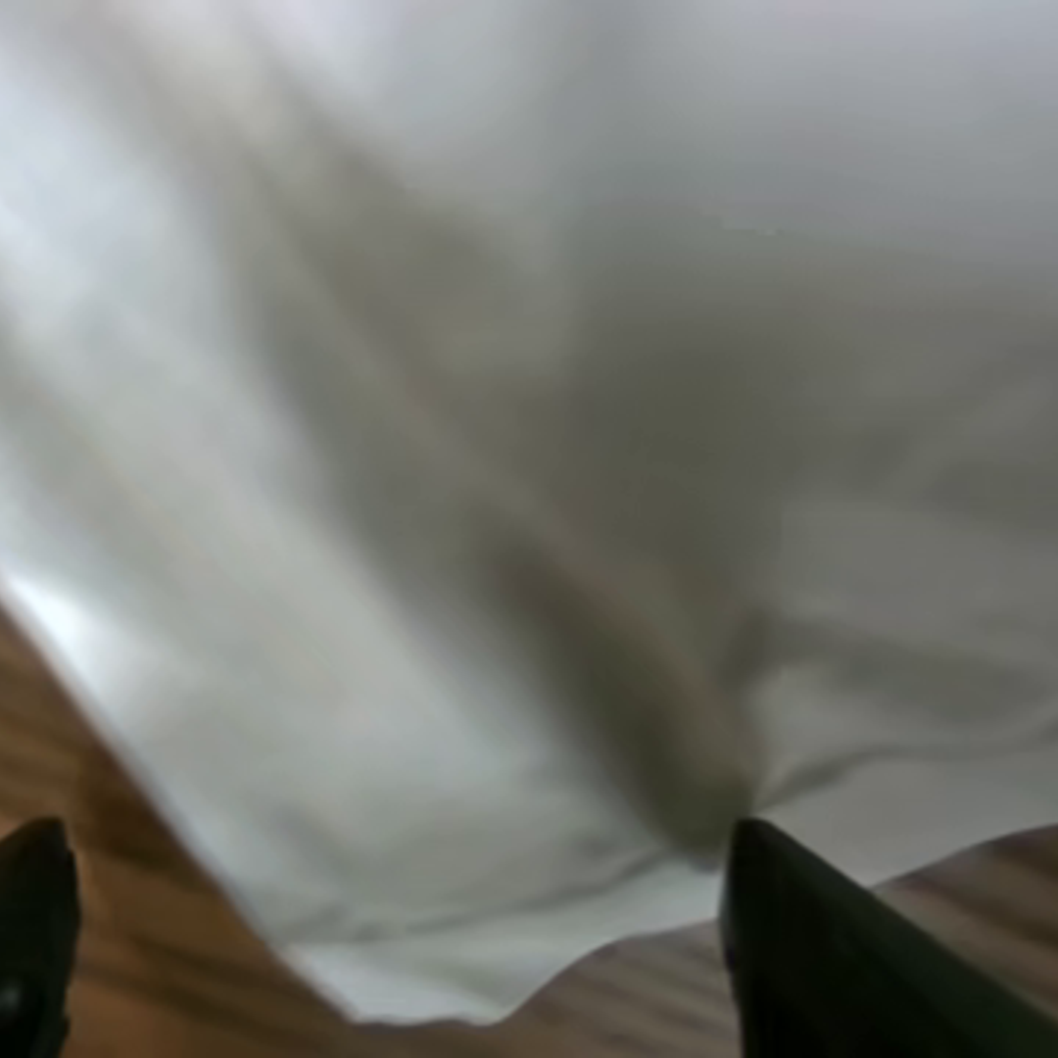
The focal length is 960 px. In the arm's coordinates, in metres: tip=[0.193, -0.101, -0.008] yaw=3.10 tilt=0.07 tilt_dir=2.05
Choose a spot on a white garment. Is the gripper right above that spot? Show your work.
White garment: pixel (603, 421)
Where the gripper would land: (395, 819)
Offset right in the image: about 0.017 m
Offset up in the image: about 0.045 m
Image right, in the arm's axes = (cos(yaw), sin(yaw)) = (cos(3.10), sin(3.10)) = (-0.999, 0.042)
Image up, in the arm's axes = (-sin(yaw), cos(yaw)) = (-0.042, -0.999)
Move = offset right * image right + offset up * image up = 0.017 * (-0.999, 0.042) + 0.045 * (-0.042, -0.999) = (-0.019, -0.044) m
Target = tip + move = (0.193, -0.101) + (-0.019, -0.044) = (0.174, -0.145) m
Length of the move = sqrt((-0.019)^2 + (-0.044)^2) = 0.048 m
Lined up (within 0.02 m)? 0.048 >= 0.02, so no
